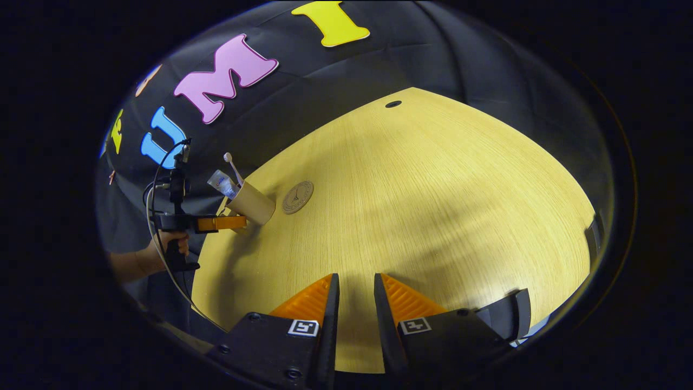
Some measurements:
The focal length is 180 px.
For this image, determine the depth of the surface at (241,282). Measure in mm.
The depth is 287 mm.
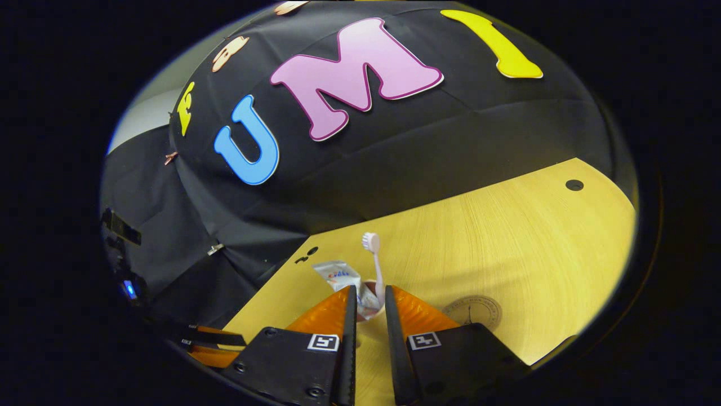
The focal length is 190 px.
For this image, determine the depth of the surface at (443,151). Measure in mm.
The depth is 377 mm.
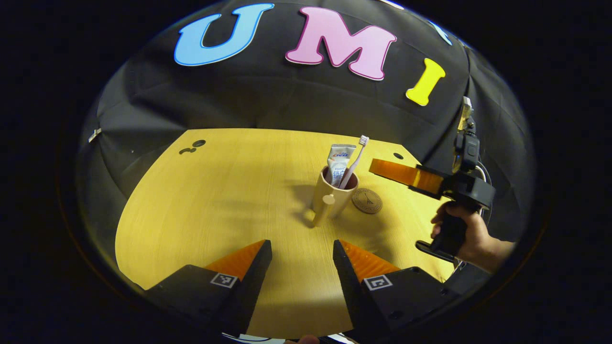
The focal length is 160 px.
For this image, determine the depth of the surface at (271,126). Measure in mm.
The depth is 560 mm.
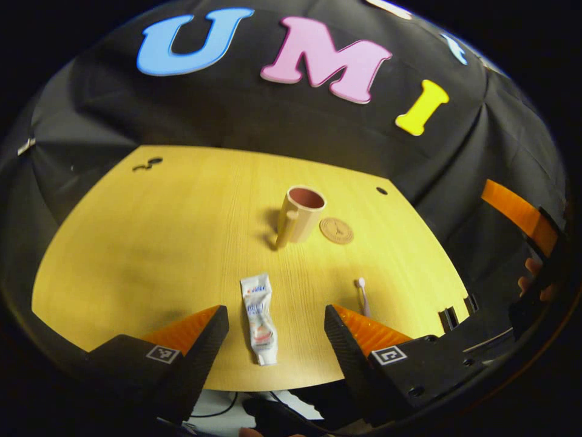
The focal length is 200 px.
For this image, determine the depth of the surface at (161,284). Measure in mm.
The depth is 246 mm.
